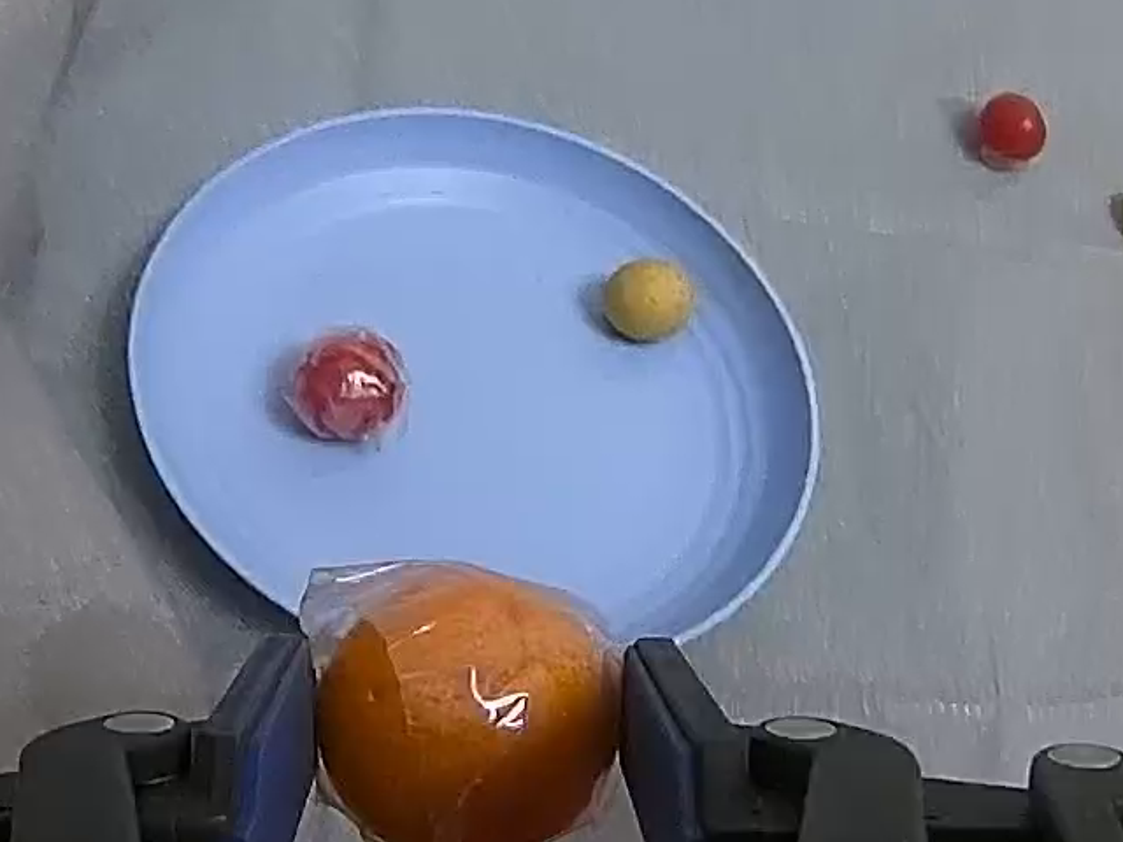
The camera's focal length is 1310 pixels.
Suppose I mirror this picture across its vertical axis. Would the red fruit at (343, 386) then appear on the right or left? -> right
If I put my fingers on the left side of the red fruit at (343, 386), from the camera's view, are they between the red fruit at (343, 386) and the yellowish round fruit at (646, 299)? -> no
